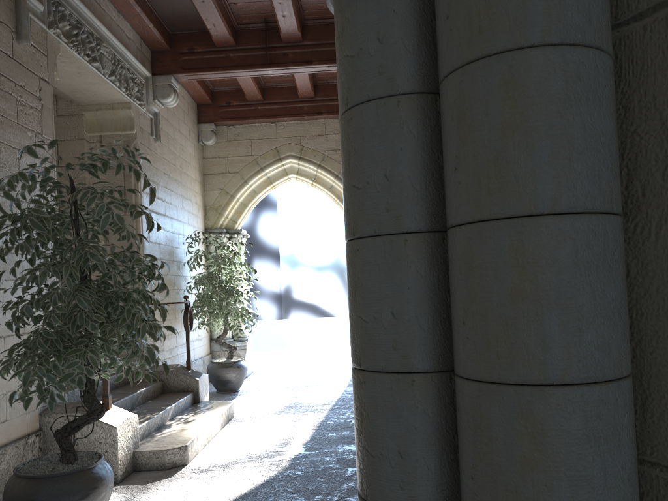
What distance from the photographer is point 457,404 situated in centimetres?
91

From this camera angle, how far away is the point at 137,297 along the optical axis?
2502 mm

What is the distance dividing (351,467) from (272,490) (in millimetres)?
503

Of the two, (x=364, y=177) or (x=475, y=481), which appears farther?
(x=364, y=177)

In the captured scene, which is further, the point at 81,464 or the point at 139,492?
the point at 139,492

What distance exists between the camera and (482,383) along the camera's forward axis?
84 cm

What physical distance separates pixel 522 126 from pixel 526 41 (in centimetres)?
12

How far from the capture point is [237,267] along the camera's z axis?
5.86 m

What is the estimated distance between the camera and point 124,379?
4.51 m

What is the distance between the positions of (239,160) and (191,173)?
687mm

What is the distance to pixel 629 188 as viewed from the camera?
0.90 metres

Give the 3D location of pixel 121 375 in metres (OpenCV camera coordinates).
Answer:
(-1.03, 0.47, 2.80)

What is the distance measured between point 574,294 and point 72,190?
2.13m

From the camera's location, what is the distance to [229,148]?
6.72 metres

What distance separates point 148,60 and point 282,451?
357 cm

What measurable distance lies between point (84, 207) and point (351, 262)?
71.8 inches

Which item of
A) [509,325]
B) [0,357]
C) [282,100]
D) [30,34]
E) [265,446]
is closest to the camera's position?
[509,325]

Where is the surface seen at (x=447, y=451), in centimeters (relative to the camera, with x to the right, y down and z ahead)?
(19, 29, 95)

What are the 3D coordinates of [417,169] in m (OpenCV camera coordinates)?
(0.14, -0.18, 0.96)

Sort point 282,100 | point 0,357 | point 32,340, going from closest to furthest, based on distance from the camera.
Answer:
point 32,340
point 0,357
point 282,100

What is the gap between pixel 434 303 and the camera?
953 mm

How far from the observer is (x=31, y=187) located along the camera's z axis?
2320 mm

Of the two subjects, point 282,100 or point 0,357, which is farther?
point 282,100
